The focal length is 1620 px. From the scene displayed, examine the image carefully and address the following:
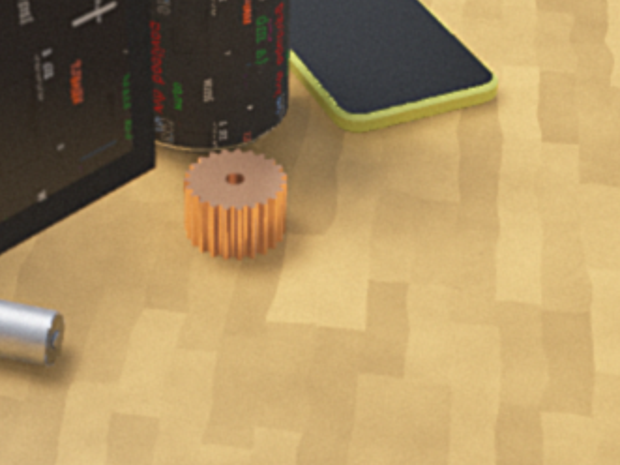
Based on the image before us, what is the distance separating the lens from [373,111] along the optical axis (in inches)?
24.60

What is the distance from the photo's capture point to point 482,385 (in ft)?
1.703

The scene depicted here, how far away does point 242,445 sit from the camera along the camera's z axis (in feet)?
1.621

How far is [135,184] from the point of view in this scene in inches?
23.54

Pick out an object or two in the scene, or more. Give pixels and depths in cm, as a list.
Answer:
- gear (235, 205): 55.3 cm
- phone (373, 40): 66.6 cm
